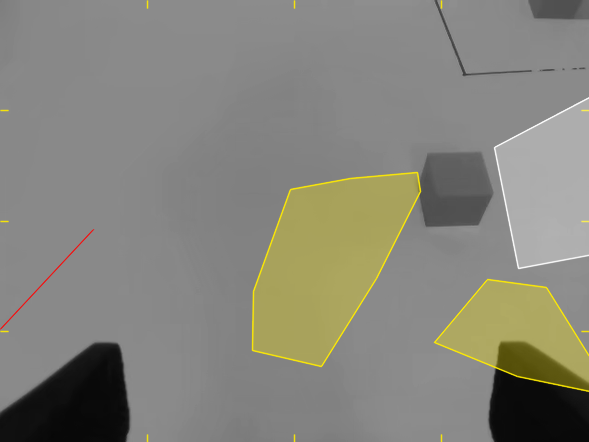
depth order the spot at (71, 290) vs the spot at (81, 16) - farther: the spot at (81, 16)
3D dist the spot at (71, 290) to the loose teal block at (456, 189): 0.242 meters
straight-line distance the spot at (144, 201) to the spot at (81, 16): 0.218 meters
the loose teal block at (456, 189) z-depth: 0.349 meters
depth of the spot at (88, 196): 0.379 meters
